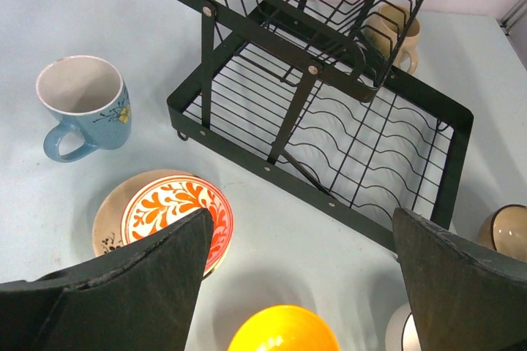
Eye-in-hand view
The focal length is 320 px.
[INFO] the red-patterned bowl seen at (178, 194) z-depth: 37.8 cm
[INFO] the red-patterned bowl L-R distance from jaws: 14.9 cm to the left
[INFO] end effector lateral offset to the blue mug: 27.1 cm to the left
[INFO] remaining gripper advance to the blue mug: 24.5 cm
